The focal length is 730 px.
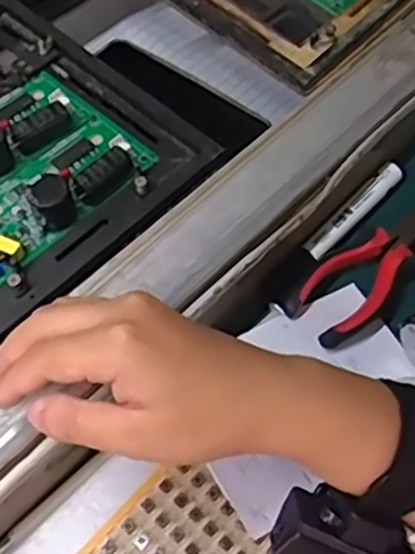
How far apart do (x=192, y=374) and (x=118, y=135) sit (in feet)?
0.697

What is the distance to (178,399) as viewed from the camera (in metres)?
0.303

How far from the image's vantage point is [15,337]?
13.13 inches

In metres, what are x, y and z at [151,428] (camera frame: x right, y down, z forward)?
(-0.023, 0.061, 0.305)

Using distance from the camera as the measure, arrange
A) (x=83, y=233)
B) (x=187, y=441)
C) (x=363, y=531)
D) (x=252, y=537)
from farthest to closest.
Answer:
(x=83, y=233)
(x=252, y=537)
(x=363, y=531)
(x=187, y=441)

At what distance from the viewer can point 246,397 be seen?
1.027ft

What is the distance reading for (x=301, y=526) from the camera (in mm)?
346

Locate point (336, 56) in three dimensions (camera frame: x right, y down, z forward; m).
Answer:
(0.094, -0.161, 0.519)

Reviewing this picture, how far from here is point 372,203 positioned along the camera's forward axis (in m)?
0.511

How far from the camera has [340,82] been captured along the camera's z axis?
489 mm

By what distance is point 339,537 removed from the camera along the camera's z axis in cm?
34.4

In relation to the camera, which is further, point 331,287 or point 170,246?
point 331,287

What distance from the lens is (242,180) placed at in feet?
1.446

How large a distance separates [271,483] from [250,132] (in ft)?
0.986

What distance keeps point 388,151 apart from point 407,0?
0.442 ft

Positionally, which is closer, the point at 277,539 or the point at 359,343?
the point at 277,539

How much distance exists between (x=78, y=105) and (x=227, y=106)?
14.9cm

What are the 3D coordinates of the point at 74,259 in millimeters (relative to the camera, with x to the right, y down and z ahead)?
(-76, -10, 426)

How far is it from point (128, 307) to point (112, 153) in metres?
0.163

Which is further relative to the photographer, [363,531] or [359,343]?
[359,343]

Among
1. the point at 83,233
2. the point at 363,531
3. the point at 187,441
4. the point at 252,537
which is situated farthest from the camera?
the point at 83,233

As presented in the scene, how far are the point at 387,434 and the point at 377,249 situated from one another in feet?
0.578

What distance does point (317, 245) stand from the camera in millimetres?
485
